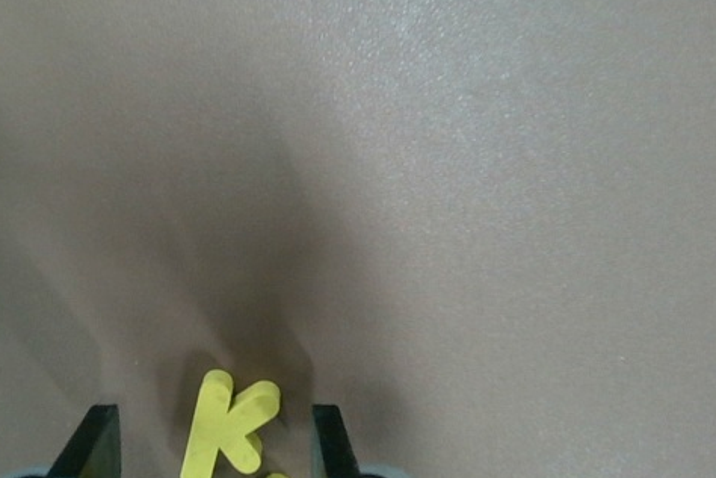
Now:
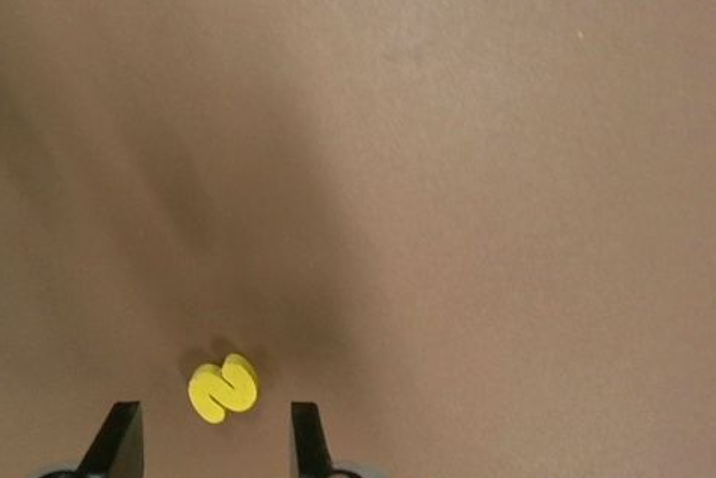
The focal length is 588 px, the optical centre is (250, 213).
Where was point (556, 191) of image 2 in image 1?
[694, 262]
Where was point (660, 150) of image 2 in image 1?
out of view
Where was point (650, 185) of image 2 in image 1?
out of view
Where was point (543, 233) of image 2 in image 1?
[676, 316]
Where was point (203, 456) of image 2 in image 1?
out of view
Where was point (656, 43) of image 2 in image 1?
out of view
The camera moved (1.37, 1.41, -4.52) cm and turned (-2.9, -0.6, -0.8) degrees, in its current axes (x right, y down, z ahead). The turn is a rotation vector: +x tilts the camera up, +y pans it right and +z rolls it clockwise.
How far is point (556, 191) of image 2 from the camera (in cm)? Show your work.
Match in image 1: (694, 262)
Lens distortion: small
Corrected for the turn = (694, 262) rotated by (2.9, 0.6, 0.8) degrees = (702, 239)
Disparity in x = 702 - 556 = 146 px
Pixels from centre = 702 - 250 = 452 px
Depth = (focal length · move right - pixels from centre · move ahead) / disparity = (588 · 1.37 - 452 · (-4.52)) / 146 = (805.56 - (-2043.04)) / 146 = 2848.6 / 146 = 19.5 cm
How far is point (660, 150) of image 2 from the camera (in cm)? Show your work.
Match in image 1: out of view, so can't triangulate
Depth ≈ 18.8 cm
